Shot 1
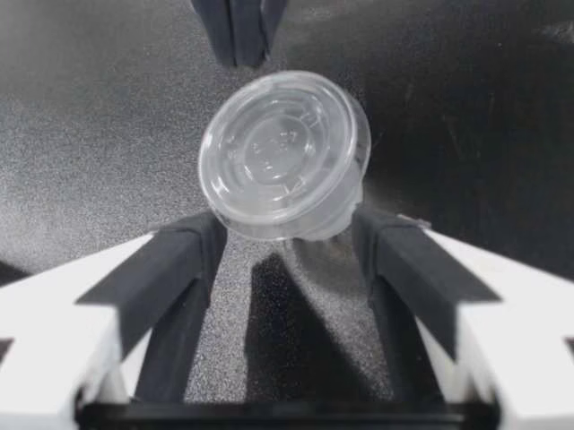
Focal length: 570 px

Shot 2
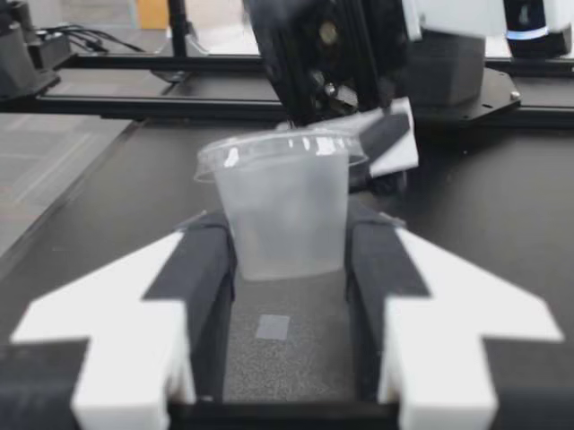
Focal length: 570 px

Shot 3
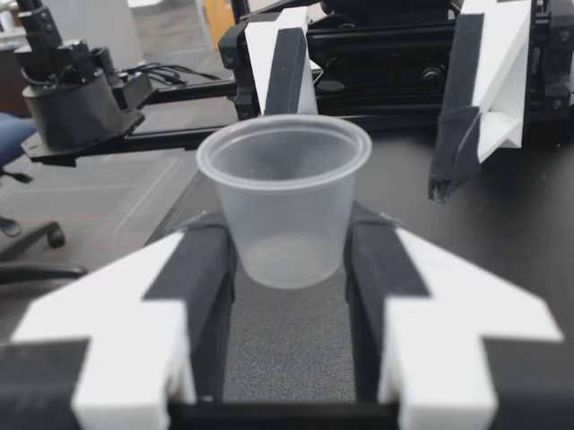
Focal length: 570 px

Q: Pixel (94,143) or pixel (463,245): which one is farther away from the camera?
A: pixel (94,143)
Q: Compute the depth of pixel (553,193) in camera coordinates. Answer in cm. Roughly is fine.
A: 46 centimetres
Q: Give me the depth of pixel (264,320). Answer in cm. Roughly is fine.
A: 39 centimetres
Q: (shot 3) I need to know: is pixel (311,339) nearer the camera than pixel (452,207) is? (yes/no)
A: yes
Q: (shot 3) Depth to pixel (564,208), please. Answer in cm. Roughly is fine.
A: 44 centimetres
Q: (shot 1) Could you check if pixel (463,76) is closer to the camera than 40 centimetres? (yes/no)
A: yes
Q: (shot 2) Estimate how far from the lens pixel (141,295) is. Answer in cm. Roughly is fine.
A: 7 centimetres
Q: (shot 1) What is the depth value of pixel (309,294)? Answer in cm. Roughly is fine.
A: 15 centimetres
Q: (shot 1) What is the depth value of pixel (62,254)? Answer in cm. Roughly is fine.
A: 19 centimetres
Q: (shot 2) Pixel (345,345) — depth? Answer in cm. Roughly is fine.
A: 33 centimetres
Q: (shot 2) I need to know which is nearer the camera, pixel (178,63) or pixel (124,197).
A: pixel (124,197)
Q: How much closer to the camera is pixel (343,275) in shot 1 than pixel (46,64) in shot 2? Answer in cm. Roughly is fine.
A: 57 centimetres
